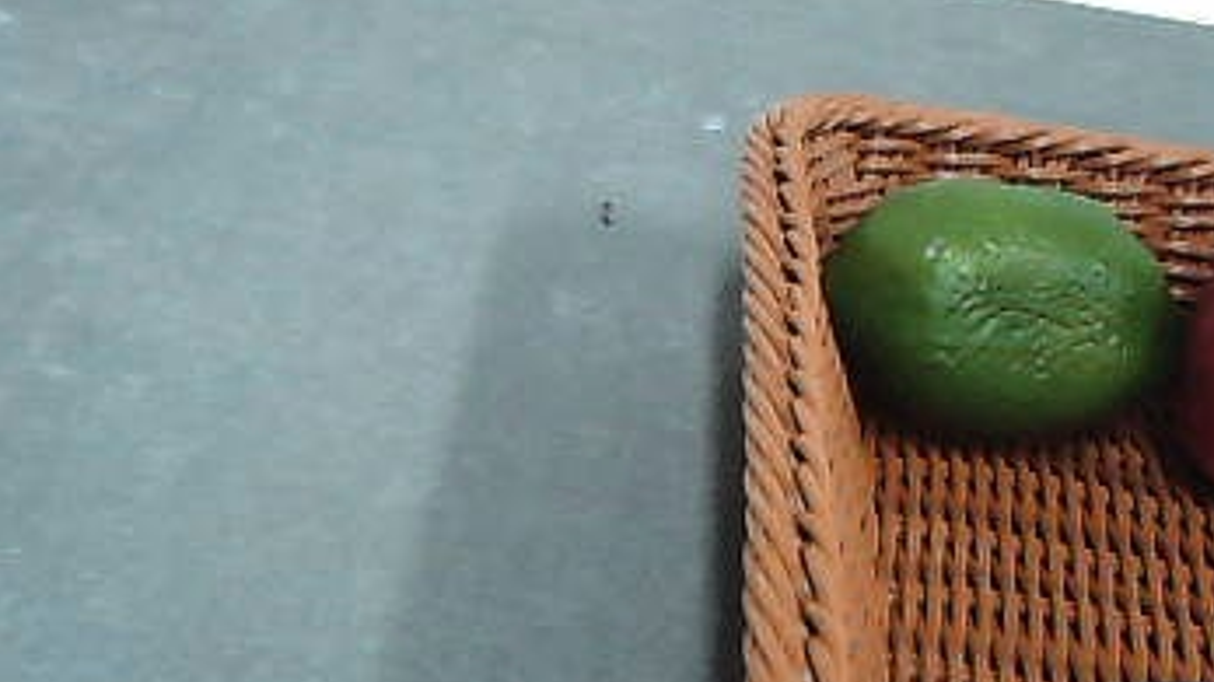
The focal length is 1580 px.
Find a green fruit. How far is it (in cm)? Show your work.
Position in the image: (995, 309)
Opposite edges: (998, 183), (998, 435)
Size in pixels = 435 - 183 = 252 px
Real size ~ 5.6 cm
Distance = focal length * real size / size in pixels = 1580 * 5.6 / 252 = 35.1 cm
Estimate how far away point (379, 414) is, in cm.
36.8
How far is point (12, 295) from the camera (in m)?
0.387
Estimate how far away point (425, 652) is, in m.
0.303
